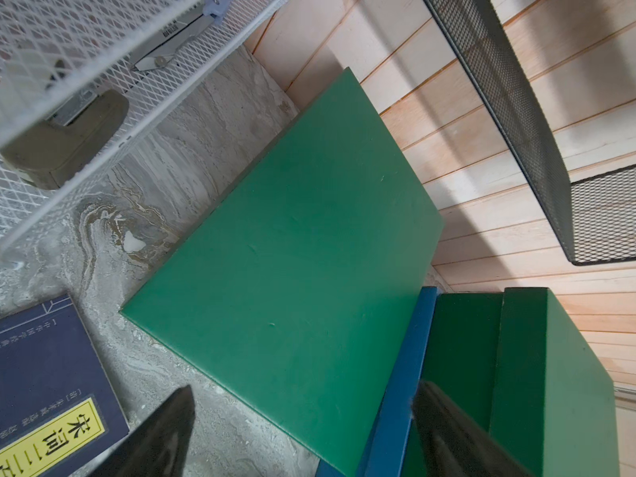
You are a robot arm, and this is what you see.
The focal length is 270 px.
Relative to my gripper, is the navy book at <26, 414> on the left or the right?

left

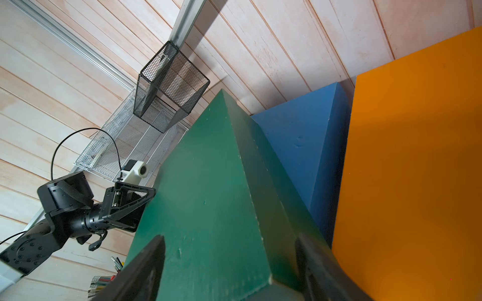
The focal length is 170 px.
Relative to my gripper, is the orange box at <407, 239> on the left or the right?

right

